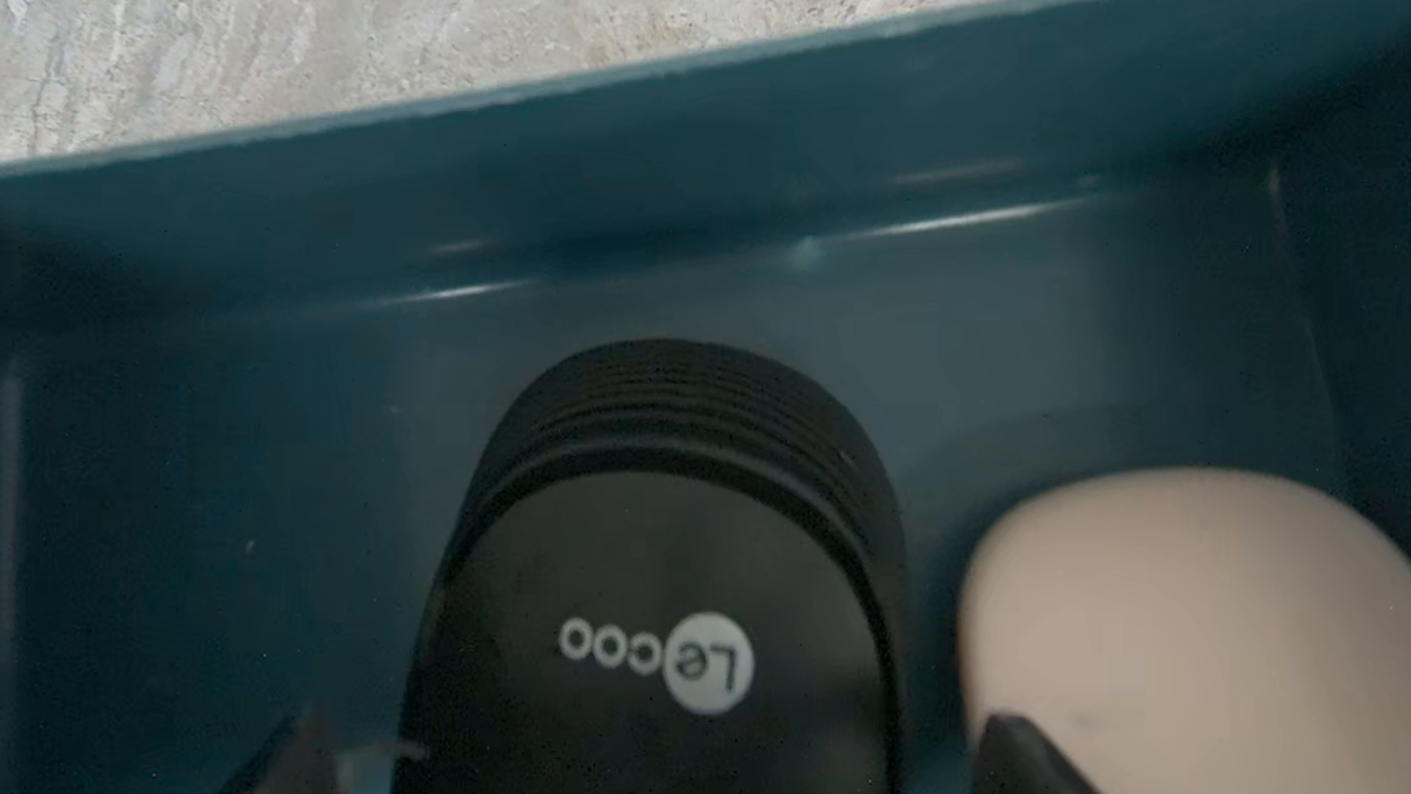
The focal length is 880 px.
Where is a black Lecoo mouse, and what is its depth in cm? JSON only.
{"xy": [655, 704], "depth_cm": 9.6}
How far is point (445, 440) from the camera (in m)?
0.131
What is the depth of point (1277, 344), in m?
0.125
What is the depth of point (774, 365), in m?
0.119
